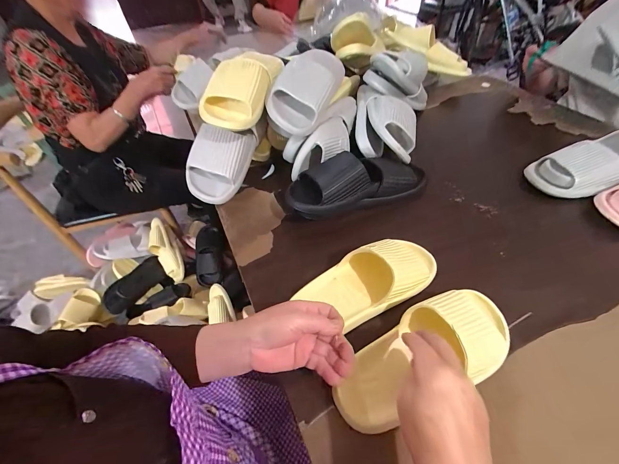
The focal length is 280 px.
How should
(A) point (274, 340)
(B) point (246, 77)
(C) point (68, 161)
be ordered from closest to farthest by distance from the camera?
(A) point (274, 340), (B) point (246, 77), (C) point (68, 161)

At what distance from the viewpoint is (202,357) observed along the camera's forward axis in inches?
11.79

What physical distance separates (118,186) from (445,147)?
1.22 meters

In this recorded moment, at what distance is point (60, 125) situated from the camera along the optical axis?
33.70 inches

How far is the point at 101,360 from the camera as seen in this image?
0.24 meters

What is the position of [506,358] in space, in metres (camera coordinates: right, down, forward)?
(0.250, 0.161, 0.352)

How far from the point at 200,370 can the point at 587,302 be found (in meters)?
0.57

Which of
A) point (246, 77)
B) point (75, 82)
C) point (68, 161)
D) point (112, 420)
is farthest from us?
point (68, 161)

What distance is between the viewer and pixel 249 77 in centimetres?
55.1

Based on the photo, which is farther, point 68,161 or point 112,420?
point 68,161

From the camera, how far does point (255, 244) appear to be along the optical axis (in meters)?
0.48

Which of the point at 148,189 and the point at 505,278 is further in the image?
the point at 148,189

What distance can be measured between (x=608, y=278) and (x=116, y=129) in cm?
123.4

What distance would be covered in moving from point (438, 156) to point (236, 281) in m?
0.90

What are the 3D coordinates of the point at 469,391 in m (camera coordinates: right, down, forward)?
(0.128, 0.128, 0.223)

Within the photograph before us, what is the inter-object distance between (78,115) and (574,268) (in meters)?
1.25

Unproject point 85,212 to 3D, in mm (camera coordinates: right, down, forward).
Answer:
(-888, -76, 1100)

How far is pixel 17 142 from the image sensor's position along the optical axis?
1.86 meters

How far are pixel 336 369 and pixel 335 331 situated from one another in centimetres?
4.0

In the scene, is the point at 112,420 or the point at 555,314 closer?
the point at 112,420

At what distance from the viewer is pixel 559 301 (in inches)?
17.20

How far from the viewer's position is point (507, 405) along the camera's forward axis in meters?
0.32

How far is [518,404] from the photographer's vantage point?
317mm
